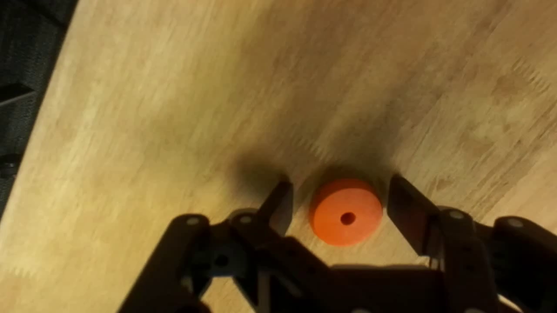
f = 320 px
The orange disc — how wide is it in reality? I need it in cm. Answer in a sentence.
The width across the orange disc works out to 3.5 cm.
